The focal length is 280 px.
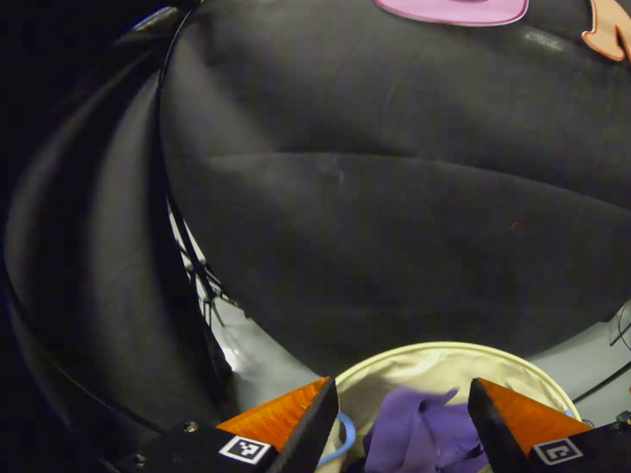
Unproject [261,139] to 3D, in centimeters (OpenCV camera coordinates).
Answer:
(-9.0, -16.4, 38.7)

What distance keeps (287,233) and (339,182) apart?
4.98 inches

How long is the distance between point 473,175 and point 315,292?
1.188 ft

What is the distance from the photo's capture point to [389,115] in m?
0.342

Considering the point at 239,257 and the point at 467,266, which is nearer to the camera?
the point at 467,266

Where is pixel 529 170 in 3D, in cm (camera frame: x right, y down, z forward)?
(31.2, -13.0, 31.3)

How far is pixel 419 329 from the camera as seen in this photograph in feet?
1.722

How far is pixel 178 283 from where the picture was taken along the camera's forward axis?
494mm

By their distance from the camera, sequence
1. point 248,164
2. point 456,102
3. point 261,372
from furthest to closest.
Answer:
point 261,372 → point 248,164 → point 456,102

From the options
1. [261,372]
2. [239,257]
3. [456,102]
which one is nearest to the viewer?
[456,102]

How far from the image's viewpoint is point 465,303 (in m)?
0.466

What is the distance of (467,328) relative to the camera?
0.505 m

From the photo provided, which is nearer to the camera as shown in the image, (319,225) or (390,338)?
(319,225)

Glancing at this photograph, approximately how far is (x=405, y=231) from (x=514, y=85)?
1.070ft

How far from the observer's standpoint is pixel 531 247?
367 millimetres

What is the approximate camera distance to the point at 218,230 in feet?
1.589

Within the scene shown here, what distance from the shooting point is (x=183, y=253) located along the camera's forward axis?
56.1 cm

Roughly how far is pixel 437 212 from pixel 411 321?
0.278m

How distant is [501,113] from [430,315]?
45.2 centimetres

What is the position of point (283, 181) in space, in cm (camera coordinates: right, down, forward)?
(-5.2, -9.4, 40.8)

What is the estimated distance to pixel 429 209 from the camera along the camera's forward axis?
0.386 metres

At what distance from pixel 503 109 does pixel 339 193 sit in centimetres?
28.8

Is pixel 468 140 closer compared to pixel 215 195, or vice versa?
pixel 468 140
